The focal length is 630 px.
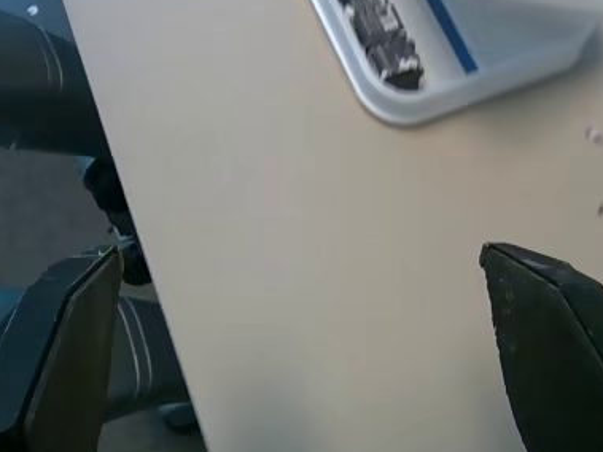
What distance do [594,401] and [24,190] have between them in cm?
107.4

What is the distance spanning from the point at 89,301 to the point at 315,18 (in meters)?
0.175

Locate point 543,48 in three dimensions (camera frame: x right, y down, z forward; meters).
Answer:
(0.083, -0.062, 0.223)

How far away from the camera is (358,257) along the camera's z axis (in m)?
0.211

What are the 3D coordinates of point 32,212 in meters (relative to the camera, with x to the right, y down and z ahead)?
(-0.448, -0.023, 1.014)

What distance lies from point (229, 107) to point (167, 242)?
2.21 inches

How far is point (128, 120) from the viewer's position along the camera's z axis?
22.8 centimetres

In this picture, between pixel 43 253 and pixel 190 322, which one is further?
pixel 43 253

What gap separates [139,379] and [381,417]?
255mm

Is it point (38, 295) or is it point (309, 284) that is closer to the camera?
point (38, 295)

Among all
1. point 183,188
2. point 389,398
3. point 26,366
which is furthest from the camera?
point 183,188

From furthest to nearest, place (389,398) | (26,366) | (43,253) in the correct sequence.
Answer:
(43,253)
(389,398)
(26,366)

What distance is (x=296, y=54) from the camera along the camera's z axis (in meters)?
0.238

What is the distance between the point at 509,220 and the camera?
21.5 cm

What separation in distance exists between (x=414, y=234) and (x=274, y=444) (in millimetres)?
82

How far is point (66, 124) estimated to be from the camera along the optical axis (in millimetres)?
508

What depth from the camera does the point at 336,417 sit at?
19.3 cm

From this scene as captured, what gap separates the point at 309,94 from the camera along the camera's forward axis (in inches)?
9.16

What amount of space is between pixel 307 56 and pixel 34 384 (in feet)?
0.601

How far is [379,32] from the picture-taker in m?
0.231

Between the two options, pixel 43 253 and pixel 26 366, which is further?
pixel 43 253

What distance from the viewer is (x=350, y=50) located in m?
0.229

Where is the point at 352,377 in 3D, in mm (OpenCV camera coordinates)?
(16, 47, 197)
